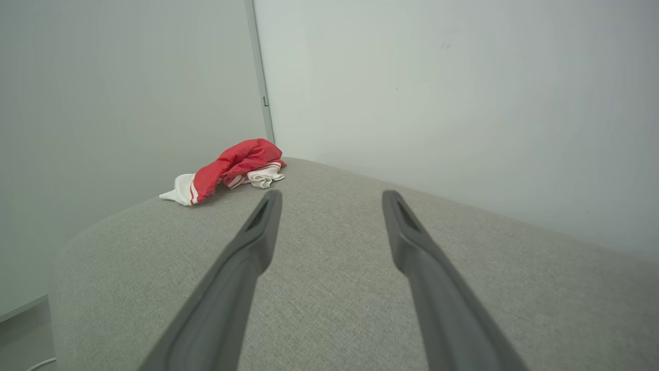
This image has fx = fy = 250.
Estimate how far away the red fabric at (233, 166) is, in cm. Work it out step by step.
Actual span: about 19.2 cm
Opposite edges: (192, 183), (277, 148)
Span in the image = sqrt((277 - 192)^2 + (183 - 148)^2) = 92 px
Depth = focal length * actual span / span in the image = 250 * 19.2 / 92 = 52.2 cm
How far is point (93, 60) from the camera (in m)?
0.587
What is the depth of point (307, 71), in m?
0.799
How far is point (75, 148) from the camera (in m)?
0.603
